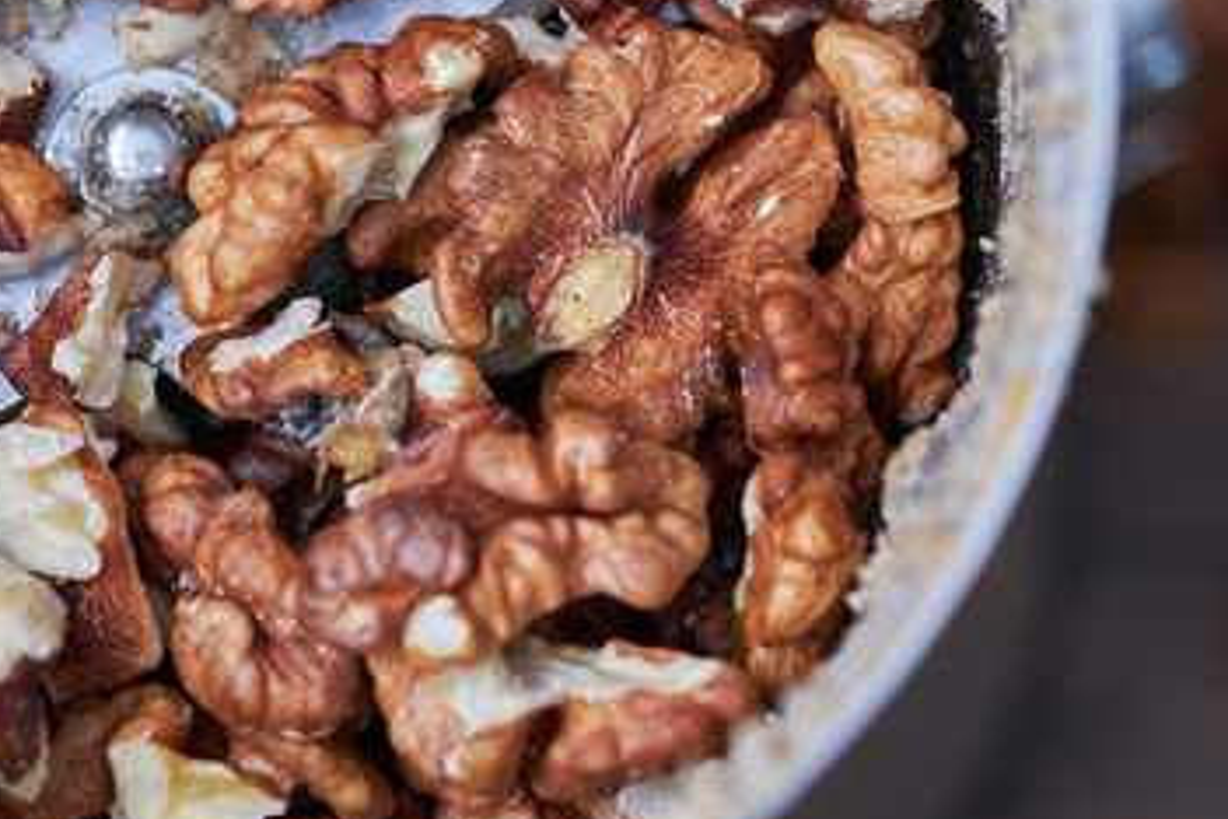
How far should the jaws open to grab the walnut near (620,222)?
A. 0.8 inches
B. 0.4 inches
A.
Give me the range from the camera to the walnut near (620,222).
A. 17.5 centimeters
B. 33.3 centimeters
A.
